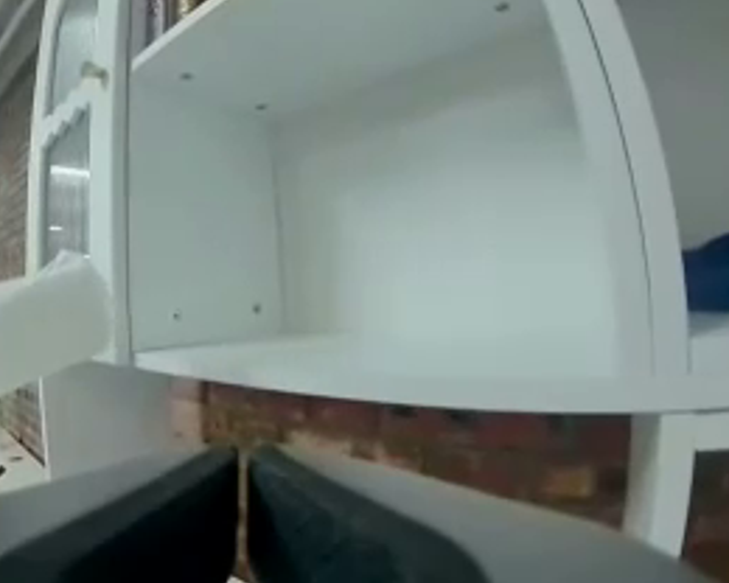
1. From where the camera sits, does the surface at [26, 315] lie nearer than the surface at [102, 197]?
A) Yes B) No
A) Yes
2. Which is nearer in depth, the surface at [385, 121] or the surface at [102, 214]?
A) the surface at [385, 121] B) the surface at [102, 214]
B) the surface at [102, 214]
3. Can you tell how far the surface at [391, 419] is from the camera?
A) 86 inches B) 23 inches C) 36 inches D) 56 inches
B) 23 inches
4. Which has the larger depth value, the surface at [259, 203] or the surface at [514, 116]?
A) the surface at [514, 116] B) the surface at [259, 203]
B) the surface at [259, 203]
5. The surface at [102, 197] to the surface at [514, 116], how far?
A) 62 inches B) 33 inches C) 17 inches D) 9 inches
C) 17 inches
